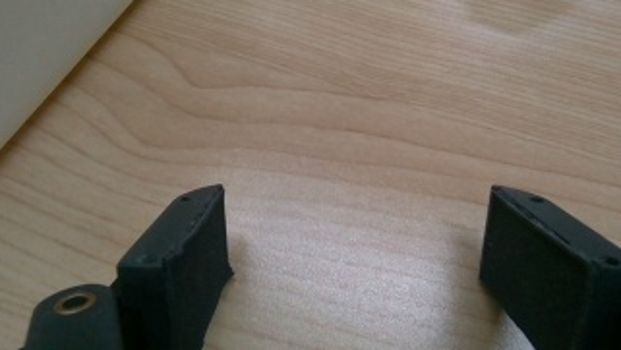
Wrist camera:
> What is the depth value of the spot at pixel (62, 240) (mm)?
111 mm
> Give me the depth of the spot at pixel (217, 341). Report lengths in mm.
98 mm
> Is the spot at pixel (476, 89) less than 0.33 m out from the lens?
yes
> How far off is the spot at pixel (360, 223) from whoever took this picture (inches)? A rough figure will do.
4 in
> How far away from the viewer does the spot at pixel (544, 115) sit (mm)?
127 mm
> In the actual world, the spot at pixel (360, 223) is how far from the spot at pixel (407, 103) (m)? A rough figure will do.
0.04 m
